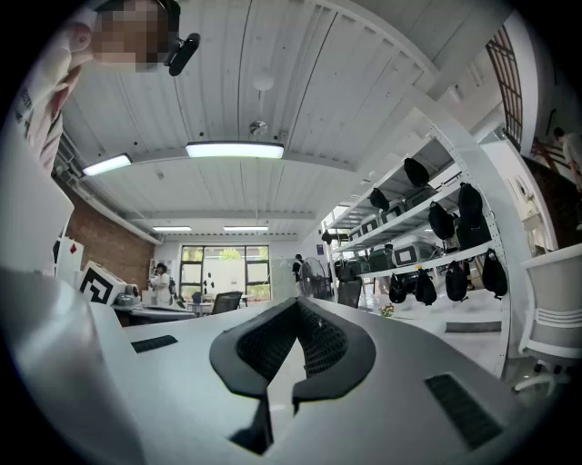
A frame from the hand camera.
- sensor-to-spot at pixel <205, 253> distance: 4.5 metres
- proximity winner the spot at pixel <280, 122> vs the spot at pixel <343, 141>: the spot at pixel <280, 122>
- camera range to the spot at pixel <259, 159>: 2.0 metres
- far object the spot at pixel <295, 105> vs the spot at pixel <214, 264>: the spot at pixel <214, 264>
- distance camera to the spot at pixel <256, 203>: 3.2 metres
- 3D dist the spot at pixel <280, 122> to the spot at pixel <343, 141>: 1.0 metres
- spatial distance the spot at pixel <259, 159> to the spot at pixel <214, 264>: 4.1 metres
